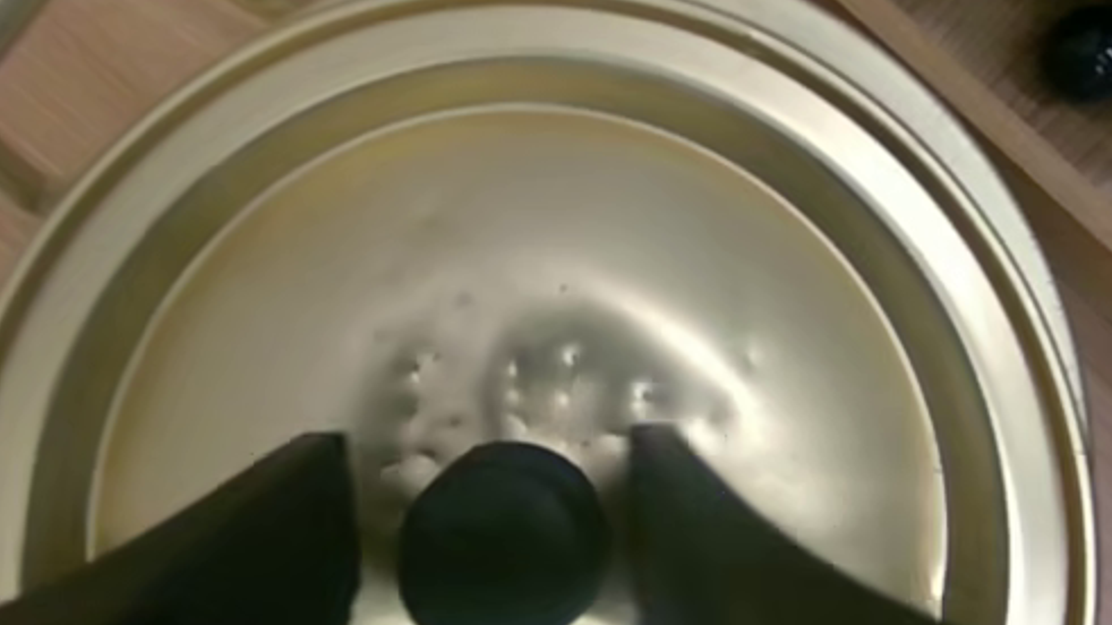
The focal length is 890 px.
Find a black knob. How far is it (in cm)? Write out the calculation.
Position in the image: (506, 535)
Endpoints: (416, 623), (586, 480)
Apparent span = √((586 - 416)² + (623 - 480)²) = 222 px
Physical span ≈ 2.7 cm
Depth = focal length · physical span / apparent span = 890 · 2.7 / 222 = 10.8 cm
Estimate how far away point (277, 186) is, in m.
0.142
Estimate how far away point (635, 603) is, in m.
0.126
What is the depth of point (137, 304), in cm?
13.8
